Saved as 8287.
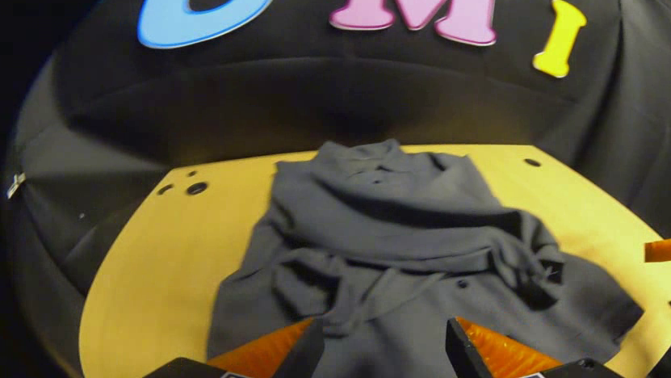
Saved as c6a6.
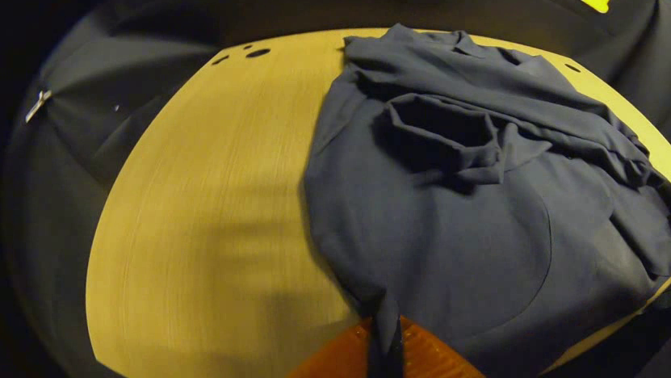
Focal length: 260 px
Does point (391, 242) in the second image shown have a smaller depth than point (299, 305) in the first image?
yes
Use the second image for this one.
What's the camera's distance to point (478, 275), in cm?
roughly 14.2 cm
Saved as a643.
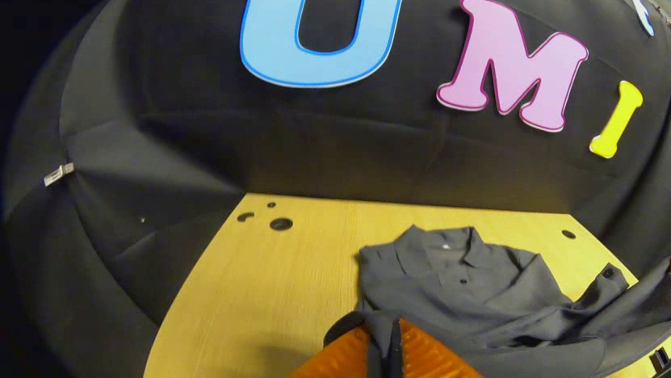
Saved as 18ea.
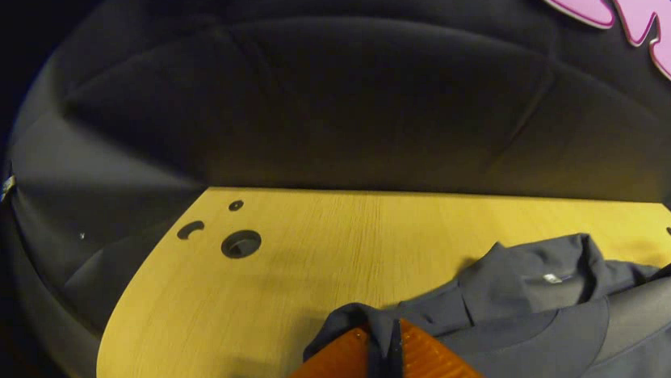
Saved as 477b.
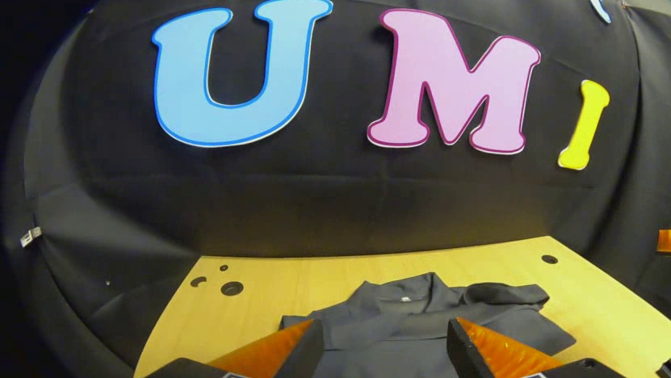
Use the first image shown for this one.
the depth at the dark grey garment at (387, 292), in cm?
roughly 23.4 cm
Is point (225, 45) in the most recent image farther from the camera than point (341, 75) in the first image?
no
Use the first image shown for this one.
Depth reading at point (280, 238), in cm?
roughly 33.7 cm
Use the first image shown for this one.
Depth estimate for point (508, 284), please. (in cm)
roughly 21.5 cm
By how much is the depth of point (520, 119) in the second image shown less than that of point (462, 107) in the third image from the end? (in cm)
25.2 cm
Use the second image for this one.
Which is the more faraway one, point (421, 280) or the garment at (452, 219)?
the garment at (452, 219)
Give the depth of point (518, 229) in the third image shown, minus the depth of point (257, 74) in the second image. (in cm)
16.6 cm
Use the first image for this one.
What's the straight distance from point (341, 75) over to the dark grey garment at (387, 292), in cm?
roughly 46.2 cm
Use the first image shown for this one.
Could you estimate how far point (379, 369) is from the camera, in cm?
roughly 16.4 cm
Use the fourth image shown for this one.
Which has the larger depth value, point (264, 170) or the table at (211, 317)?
point (264, 170)
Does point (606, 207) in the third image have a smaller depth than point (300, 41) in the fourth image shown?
no
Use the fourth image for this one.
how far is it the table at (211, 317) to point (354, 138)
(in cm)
roughly 28.0 cm
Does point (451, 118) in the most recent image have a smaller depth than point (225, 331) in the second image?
no
